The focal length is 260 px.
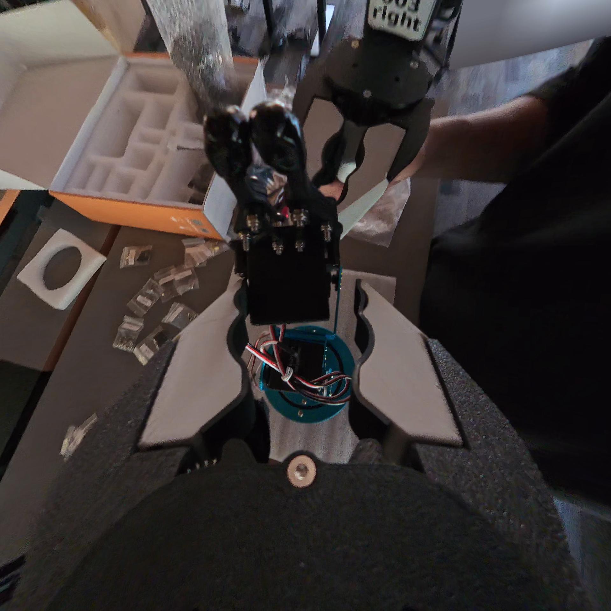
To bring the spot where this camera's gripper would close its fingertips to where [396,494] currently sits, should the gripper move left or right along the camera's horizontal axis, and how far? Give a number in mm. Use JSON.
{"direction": "right", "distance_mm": 17}

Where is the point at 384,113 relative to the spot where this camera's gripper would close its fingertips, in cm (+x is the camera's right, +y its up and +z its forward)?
(5.3, 11.5, 2.1)

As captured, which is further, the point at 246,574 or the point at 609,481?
the point at 609,481

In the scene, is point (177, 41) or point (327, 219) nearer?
point (327, 219)

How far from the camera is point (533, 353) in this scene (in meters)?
0.20

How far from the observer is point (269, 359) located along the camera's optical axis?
19.2 cm

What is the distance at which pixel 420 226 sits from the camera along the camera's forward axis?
1.474 ft

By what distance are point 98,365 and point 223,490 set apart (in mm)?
513

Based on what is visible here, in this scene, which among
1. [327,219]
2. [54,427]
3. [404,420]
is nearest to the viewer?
[404,420]

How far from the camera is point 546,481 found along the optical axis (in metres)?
0.19

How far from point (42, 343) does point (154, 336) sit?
20.9 cm

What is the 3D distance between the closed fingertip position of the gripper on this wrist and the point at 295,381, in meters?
0.09

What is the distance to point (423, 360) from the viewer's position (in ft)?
0.27

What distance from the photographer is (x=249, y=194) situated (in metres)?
0.09

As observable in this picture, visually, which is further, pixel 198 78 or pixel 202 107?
pixel 202 107

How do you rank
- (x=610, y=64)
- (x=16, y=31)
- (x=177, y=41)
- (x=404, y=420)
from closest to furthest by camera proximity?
1. (x=404, y=420)
2. (x=610, y=64)
3. (x=177, y=41)
4. (x=16, y=31)

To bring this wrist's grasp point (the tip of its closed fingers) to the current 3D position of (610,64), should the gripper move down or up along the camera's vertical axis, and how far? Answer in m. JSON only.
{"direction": "up", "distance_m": 0.198}

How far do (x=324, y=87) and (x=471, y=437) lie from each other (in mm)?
214

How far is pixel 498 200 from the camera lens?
27.2 centimetres

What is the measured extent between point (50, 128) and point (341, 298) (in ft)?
2.13

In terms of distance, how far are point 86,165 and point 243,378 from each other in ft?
1.99

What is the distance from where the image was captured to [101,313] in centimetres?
45.8

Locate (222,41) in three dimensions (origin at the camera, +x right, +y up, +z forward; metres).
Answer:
(-0.146, 0.465, 0.452)

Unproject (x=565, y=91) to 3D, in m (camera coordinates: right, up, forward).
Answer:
(0.270, 0.221, 0.266)

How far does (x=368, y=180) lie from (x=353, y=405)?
14.0 cm

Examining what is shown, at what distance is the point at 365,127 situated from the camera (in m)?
0.19

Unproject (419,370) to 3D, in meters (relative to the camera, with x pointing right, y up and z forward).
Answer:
(0.035, -0.020, 0.079)
